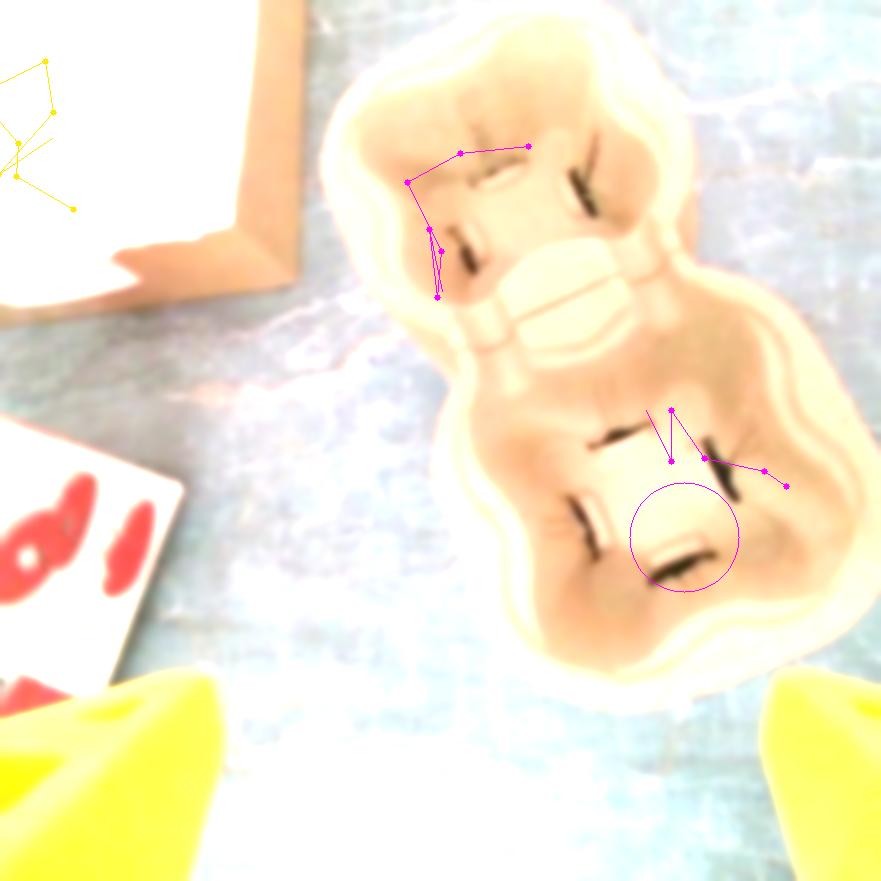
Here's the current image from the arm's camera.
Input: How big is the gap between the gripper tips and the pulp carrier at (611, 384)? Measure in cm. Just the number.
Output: 13.0
